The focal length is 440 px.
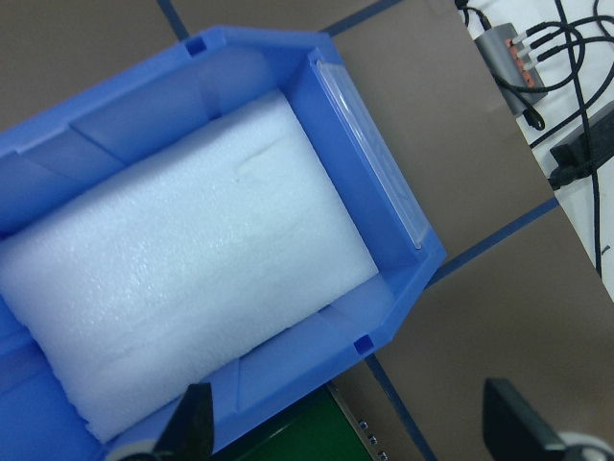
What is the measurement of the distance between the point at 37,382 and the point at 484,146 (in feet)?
1.369

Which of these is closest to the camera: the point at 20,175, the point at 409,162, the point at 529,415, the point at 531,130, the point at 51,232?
the point at 529,415

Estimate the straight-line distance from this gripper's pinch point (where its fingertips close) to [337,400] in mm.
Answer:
175

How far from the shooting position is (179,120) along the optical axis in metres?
0.316

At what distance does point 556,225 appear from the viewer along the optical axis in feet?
1.414

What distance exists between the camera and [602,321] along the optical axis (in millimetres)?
436

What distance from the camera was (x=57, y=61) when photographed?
0.364m

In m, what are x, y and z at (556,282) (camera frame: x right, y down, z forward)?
(0.239, 0.049, 0.429)

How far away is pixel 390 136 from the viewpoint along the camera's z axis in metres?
0.407

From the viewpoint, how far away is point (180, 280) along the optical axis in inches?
13.63

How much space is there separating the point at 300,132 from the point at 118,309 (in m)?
0.199

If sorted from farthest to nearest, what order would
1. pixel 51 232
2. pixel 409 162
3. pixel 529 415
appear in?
pixel 409 162 > pixel 51 232 > pixel 529 415

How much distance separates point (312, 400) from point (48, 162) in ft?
0.761

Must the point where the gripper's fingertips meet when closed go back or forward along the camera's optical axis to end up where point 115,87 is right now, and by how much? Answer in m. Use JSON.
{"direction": "forward", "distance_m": 0.079}

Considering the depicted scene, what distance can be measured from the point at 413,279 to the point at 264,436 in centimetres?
15.4

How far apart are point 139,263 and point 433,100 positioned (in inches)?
11.61

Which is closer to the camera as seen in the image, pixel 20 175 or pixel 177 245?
pixel 20 175

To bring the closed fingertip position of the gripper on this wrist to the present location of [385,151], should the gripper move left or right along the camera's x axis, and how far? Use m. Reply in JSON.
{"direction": "right", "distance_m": 0.047}

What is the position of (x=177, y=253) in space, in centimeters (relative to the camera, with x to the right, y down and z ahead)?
(-10.3, 1.6, 34.7)

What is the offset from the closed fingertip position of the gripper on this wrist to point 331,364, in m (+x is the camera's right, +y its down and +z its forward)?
(0.000, 0.018, 0.093)

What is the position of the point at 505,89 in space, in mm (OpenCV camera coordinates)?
(204, -149, 464)

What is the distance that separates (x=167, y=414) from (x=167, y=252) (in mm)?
119

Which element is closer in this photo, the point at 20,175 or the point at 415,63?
the point at 20,175

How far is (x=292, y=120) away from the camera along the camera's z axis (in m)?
0.366

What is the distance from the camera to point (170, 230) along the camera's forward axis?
0.346 metres

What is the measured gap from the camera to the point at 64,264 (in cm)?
33.2
